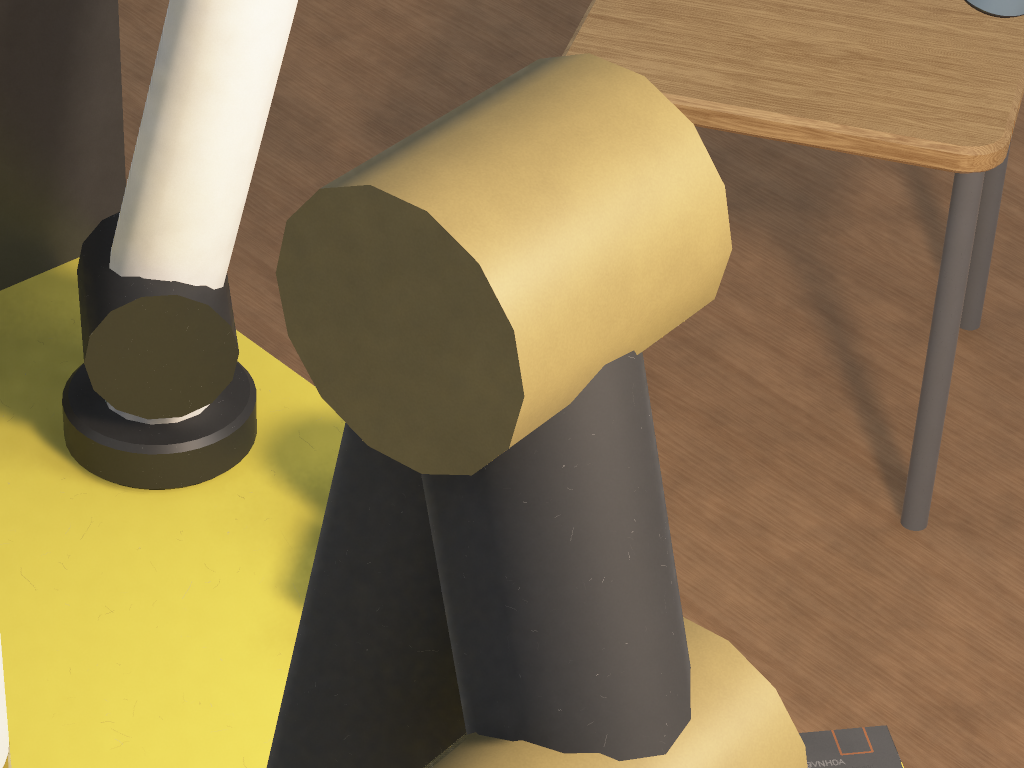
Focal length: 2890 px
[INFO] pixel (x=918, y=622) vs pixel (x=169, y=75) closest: Pixel (x=169, y=75).
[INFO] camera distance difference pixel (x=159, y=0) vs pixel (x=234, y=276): 1.7 ft.
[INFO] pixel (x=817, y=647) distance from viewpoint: 9.2 ft.
